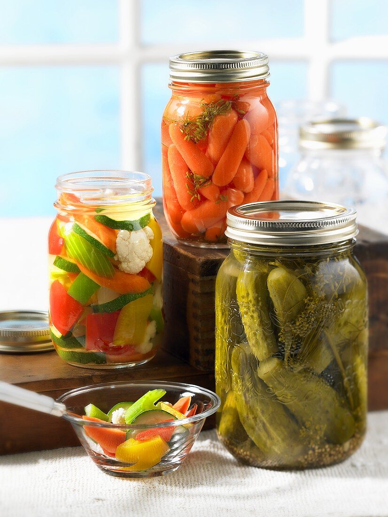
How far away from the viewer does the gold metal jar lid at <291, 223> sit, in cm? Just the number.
67.3

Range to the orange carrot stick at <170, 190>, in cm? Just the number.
76.7

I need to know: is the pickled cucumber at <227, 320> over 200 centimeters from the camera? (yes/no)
no

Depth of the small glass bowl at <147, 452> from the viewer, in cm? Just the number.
67.7

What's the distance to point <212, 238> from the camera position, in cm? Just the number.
76.7

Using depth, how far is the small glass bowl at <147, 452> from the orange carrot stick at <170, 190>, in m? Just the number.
0.179

